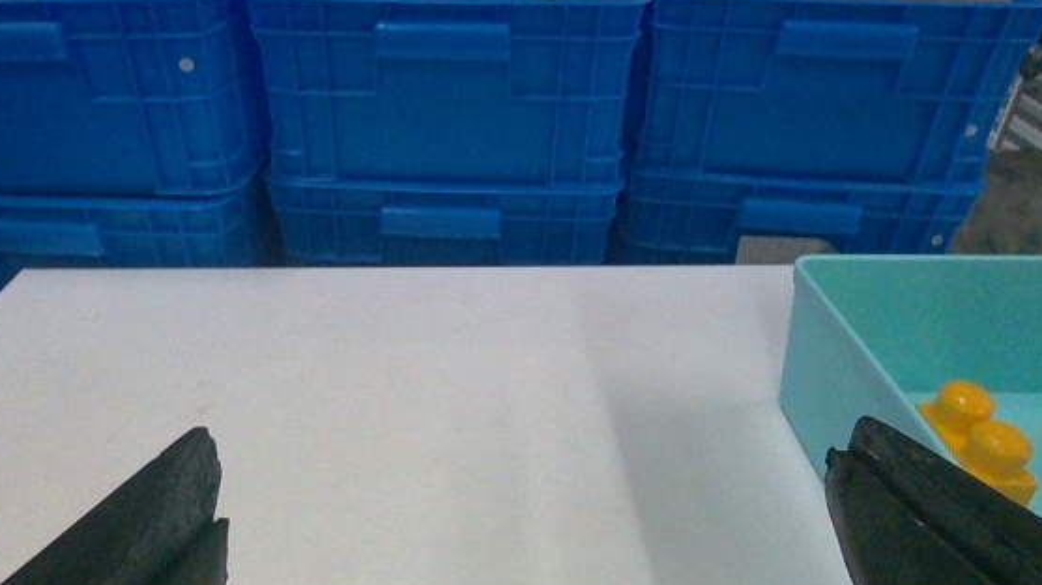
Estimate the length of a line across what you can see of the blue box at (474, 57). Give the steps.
True size ≈ 28.6 cm
Endpoints: (264, 57), (629, 57)
Size in pixels = 629 − 264 = 365 px
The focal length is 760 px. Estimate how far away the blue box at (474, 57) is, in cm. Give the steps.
Distance from the camera = focal length × true size ÷ size in pixels = 760 × 28.6 ÷ 365 = 59.6 cm
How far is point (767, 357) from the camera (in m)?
0.522
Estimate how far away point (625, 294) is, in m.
0.594
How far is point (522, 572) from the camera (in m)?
0.372
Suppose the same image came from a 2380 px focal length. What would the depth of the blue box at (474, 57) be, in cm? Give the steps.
Distance from the camera = focal length × true size ÷ size in pixels = 2380 × 28.6 ÷ 365 = 186.5 cm
